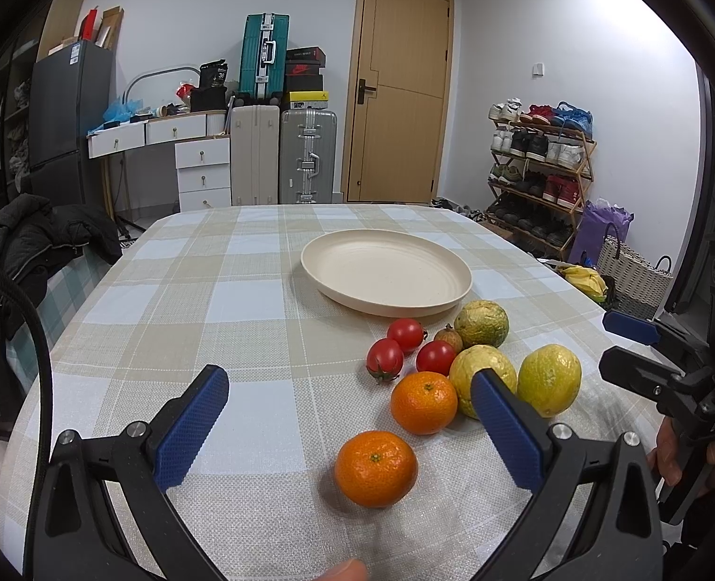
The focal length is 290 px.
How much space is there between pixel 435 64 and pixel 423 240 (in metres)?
2.786

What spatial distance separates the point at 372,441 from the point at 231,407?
0.115 meters

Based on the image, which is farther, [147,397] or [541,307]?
[541,307]

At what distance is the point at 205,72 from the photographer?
1.385 m

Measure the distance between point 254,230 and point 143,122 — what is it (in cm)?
184.8

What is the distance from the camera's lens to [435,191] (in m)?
2.878

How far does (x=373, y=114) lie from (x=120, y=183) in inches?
95.21

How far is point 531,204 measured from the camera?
1.737 m

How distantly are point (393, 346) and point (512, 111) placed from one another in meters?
2.095

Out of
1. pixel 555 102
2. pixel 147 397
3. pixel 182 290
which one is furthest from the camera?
pixel 555 102

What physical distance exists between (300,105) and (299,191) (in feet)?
2.193

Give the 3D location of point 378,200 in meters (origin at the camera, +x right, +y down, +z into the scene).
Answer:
(0.209, -0.892, 2.781)

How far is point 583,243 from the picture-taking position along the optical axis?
1239mm

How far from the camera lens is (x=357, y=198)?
2.716m

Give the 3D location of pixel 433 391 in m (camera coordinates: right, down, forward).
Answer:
(0.051, 0.068, 0.182)

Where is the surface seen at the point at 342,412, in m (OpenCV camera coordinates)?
(-0.010, 0.091, 0.204)

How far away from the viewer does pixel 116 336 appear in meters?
0.225

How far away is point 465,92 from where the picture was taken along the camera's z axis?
7.253 feet

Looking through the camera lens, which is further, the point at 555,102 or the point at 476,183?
the point at 476,183

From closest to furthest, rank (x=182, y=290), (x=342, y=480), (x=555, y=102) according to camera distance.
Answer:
(x=342, y=480)
(x=182, y=290)
(x=555, y=102)

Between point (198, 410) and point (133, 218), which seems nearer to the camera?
point (198, 410)

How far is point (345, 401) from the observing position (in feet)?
0.700

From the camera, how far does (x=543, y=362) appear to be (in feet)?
0.554
